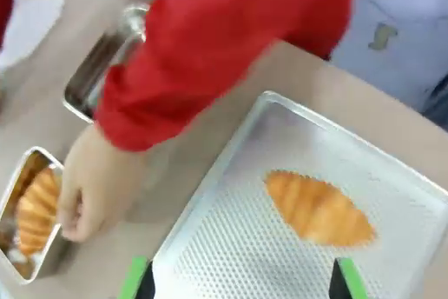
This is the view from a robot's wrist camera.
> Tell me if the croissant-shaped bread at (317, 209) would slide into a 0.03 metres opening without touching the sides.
no
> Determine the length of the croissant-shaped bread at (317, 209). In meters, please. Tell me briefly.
From one end to the other, the croissant-shaped bread at (317, 209) is roughly 0.136 metres.
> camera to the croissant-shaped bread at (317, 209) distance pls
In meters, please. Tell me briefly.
The estimated depth of the croissant-shaped bread at (317, 209) from the camera is 0.333 metres.
